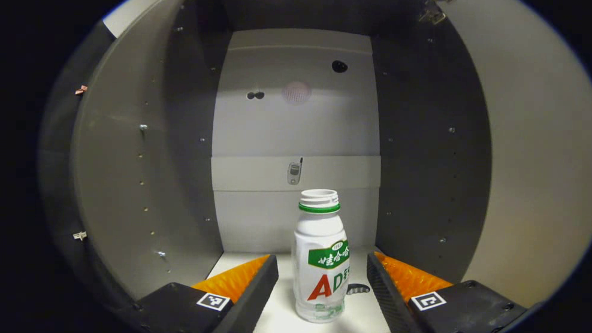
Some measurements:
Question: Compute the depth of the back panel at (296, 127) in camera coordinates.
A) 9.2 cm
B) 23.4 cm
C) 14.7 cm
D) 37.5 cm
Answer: D) 37.5 cm

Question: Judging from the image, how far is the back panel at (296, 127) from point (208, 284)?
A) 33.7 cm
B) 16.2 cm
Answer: A) 33.7 cm

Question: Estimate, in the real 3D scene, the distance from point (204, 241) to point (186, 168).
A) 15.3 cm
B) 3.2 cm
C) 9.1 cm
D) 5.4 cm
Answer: A) 15.3 cm

